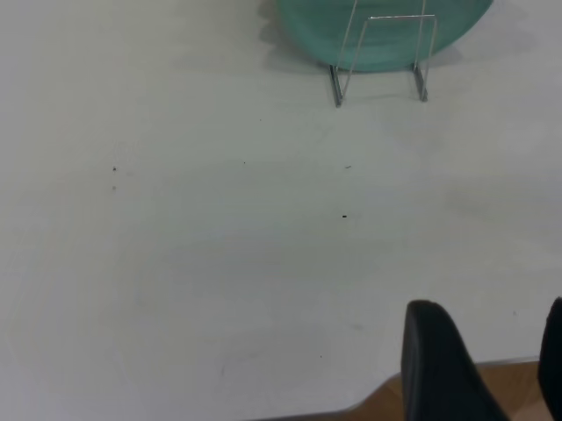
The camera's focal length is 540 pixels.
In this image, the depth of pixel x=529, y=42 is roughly 61 centimetres.
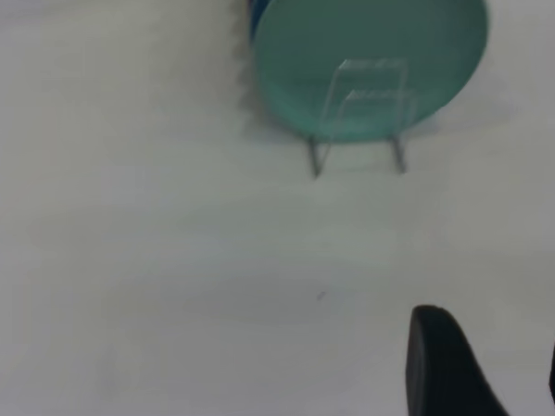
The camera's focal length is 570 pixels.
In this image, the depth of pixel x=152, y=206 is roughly 54 centimetres.
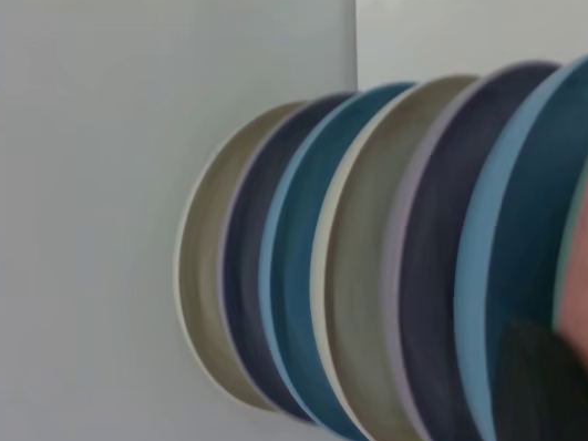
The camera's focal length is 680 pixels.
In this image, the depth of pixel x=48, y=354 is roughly 40 centimetres.
